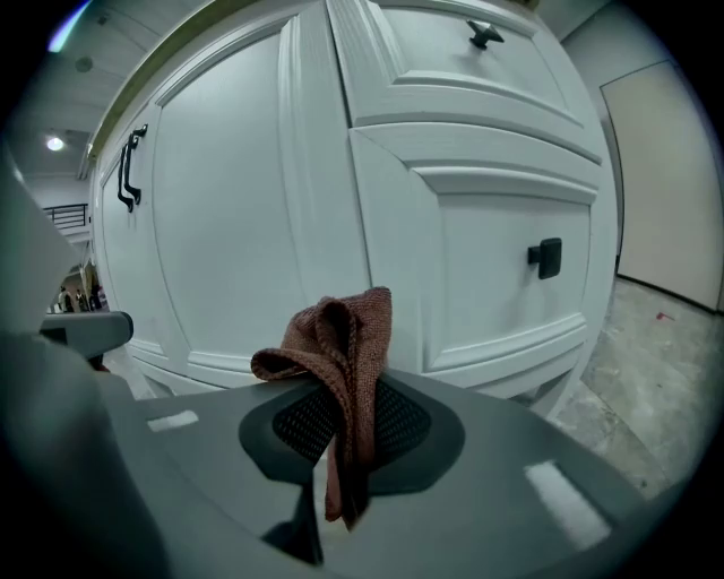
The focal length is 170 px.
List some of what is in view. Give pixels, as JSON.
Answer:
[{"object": "red-brown cloth", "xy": [338, 351]}]

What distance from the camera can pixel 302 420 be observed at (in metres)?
0.06

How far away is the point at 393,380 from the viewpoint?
82 mm

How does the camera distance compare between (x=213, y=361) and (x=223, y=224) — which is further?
(x=213, y=361)

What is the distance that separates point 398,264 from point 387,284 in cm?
1.5

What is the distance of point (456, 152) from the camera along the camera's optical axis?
83mm

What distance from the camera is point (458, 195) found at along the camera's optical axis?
0.301 ft

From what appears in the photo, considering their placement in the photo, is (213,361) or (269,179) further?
(213,361)

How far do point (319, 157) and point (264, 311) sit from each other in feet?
0.40

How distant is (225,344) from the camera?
0.15 metres

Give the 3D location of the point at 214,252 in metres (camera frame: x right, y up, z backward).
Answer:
(-0.126, 0.027, -0.120)

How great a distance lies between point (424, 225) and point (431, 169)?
3.6 centimetres

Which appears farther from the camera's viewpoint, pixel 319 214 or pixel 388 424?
pixel 319 214

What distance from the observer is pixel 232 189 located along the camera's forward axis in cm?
10.4

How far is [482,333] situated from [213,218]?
24.0cm

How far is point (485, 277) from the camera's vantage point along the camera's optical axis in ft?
0.34

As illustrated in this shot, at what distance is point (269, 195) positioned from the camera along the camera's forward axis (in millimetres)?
104

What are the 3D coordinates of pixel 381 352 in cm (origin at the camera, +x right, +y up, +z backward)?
(1.2, -3.7, -9.0)
